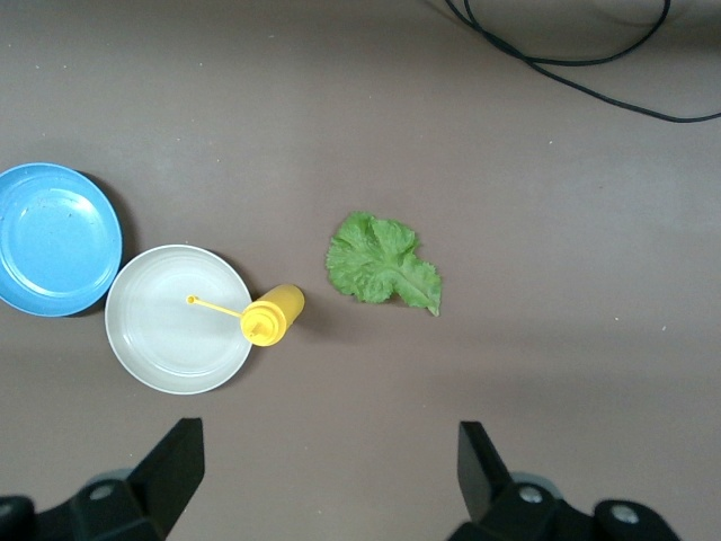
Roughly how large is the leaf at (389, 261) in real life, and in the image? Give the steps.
Real size: about 14.4 cm
Opposite edges: (327, 250), (436, 270)
Apparent size = sqrt((436 - 327)^2 + (270 - 250)^2) = 111 px
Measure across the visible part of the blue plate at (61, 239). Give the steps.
Real size: about 19.3 cm
Opposite edges: (60, 166), (60, 316)
Apparent size = 316 - 166 = 150 px
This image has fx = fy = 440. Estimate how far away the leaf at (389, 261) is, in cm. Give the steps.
Distance = focal length * real size / apparent size = 440 * 14.4 / 111 = 57.1 cm
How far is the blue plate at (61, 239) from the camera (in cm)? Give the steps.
Distance = focal length * real size / apparent size = 440 * 19.3 / 150 = 56.6 cm
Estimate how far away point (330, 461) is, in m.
0.606
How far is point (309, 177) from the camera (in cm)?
56.8
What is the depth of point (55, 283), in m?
0.578
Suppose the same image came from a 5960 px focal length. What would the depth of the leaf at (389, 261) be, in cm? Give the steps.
Distance = focal length * real size / apparent size = 5960 * 14.4 / 111 = 773.2 cm
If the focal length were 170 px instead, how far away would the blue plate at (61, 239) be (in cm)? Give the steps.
Distance = focal length * real size / apparent size = 170 * 19.3 / 150 = 21.9 cm
